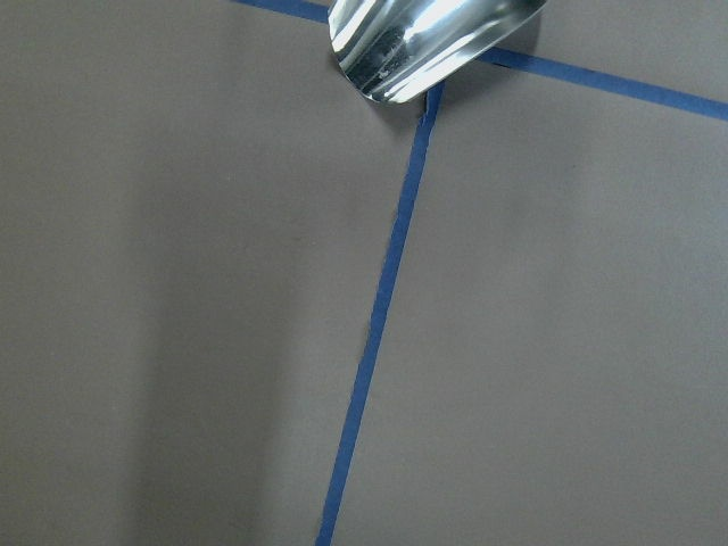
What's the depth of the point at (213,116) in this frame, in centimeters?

32.9 centimeters.

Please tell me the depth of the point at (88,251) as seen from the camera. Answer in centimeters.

33.7 centimeters.

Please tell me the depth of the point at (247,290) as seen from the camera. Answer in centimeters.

33.9 centimeters.

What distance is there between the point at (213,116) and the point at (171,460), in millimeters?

226 millimeters.

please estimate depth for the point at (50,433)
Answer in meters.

0.349 meters.

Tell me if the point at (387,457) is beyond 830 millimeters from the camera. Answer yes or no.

No.

